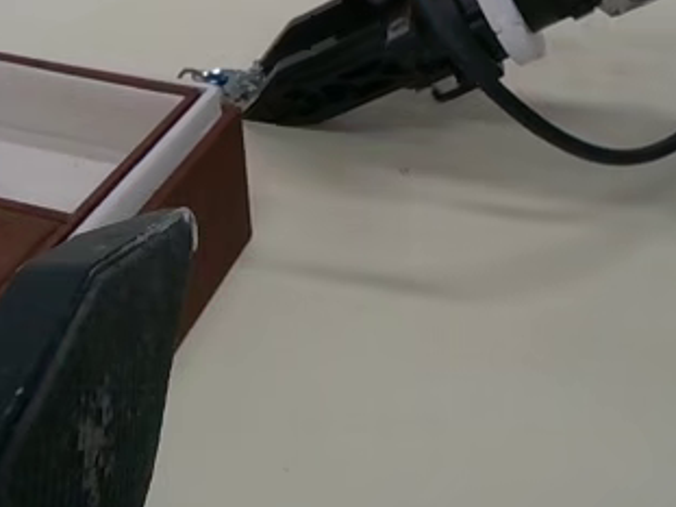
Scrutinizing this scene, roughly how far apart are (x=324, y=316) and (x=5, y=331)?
19.2 cm

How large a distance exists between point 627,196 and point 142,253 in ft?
0.793

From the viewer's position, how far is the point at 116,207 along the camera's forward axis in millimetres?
215

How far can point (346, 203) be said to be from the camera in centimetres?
29.9

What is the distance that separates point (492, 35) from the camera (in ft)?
0.918

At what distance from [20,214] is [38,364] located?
0.513ft

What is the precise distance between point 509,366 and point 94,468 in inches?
7.15

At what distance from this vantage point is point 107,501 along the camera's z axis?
78mm

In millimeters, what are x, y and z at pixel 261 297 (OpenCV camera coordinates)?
(-23, 13, 269)

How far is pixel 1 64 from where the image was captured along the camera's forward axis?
0.272 metres

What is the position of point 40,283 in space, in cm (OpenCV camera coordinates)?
(-2.5, 0.2, 7.7)

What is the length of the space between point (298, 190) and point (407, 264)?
0.054 metres

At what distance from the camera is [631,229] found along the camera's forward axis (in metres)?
0.282

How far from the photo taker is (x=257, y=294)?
0.270 metres

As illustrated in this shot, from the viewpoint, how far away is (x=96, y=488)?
0.076 metres

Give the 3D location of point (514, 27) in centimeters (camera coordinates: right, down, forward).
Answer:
(5.8, -7.4, 27.4)

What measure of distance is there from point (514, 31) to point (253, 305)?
0.399ft

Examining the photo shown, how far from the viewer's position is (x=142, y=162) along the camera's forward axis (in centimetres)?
22.6
